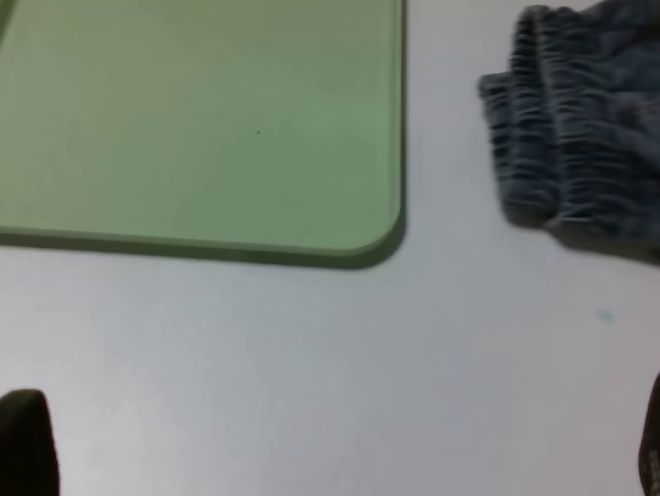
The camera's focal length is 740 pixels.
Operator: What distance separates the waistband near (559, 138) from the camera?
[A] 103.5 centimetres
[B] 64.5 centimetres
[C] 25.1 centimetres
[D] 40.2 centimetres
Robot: [D] 40.2 centimetres
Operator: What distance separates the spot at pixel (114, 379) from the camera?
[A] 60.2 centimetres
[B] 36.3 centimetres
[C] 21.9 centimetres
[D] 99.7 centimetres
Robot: [B] 36.3 centimetres
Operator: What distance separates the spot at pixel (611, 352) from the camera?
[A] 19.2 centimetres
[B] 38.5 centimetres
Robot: [B] 38.5 centimetres
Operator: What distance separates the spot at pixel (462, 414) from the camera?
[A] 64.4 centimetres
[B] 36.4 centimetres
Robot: [B] 36.4 centimetres
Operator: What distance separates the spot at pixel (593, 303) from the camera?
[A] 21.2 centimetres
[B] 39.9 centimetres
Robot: [B] 39.9 centimetres
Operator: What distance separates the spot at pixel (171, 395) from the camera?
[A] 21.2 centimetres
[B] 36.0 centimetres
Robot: [B] 36.0 centimetres
